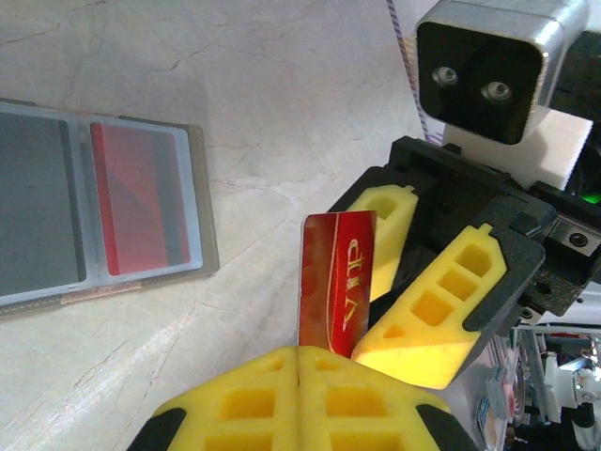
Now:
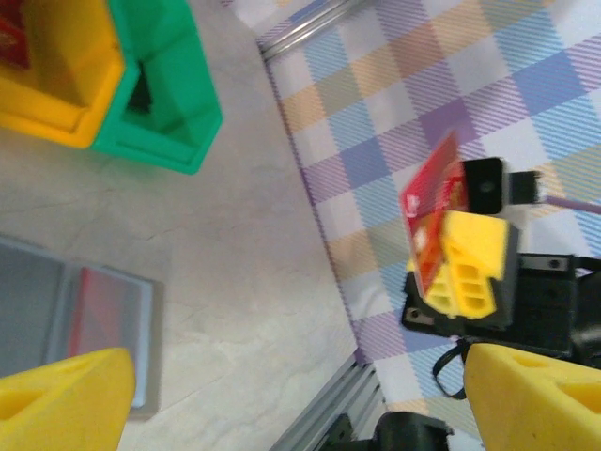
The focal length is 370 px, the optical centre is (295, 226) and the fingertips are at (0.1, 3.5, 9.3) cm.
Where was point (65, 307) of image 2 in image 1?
[84, 178]
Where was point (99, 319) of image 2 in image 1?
[129, 186]
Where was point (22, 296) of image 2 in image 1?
[25, 174]
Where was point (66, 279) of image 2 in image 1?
[74, 143]
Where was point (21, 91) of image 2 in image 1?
out of view
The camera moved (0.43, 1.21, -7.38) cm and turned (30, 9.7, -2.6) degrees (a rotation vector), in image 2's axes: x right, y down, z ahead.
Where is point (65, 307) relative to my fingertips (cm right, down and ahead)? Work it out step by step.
Same point in image 1: (84, 178)
Lens distortion: small
Corrected for the turn = (84, 178) rotated by (-30, -9.7, 2.6) degrees = (-31, 374)
Shift in x = -31 - 65 = -96 px
Pixels from centre = -31 - 295 = -326 px
Depth = (focal length * move right - pixels from centre * move ahead) / shift = (370 * 0.43 - (-326) * (-7.38)) / (-96) = (159.1 - 2405.88) / (-96) = -2246.78 / (-96) = 23.4 cm
Right of the camera: about -14.7 cm
Down from the camera: about 5.2 cm
From the fingertips = (right, down, depth) - fingertips = (-14.7, 5.2, 23.4) - (0.1, 3.5, 9.3) = (-14.8, 1.7, 14.1) cm
Between the fingers? no
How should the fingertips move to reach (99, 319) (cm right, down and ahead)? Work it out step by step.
Same point in image 1: (129, 186)
Lens distortion: small
Corrected for the turn = (129, 186) rotated by (-30, -9.7, 2.6) degrees = (24, 385)
Shift in x = 24 - 99 = -75 px
Pixels from centre = 24 - 295 = -271 px
Depth = (focal length * move right - pixels from centre * move ahead) / shift = (370 * 0.43 - (-271) * (-7.38)) / (-75) = (159.1 - 1999.98) / (-75) = -1840.88 / (-75) = 24.5 cm
Right of the camera = (x - centre x) * depth / focal length = (99 - 295) * 24.5 / 370 = -13.0 cm
Down from the camera = (y - centre y) * depth / focal length = (319 - 226) * 24.5 / 370 = 6.2 cm
From the fingertips = (right, down, depth) - fingertips = (-13.0, 6.2, 24.5) - (0.1, 3.5, 9.3) = (-13.1, 2.7, 15.2) cm
Between the fingers? no
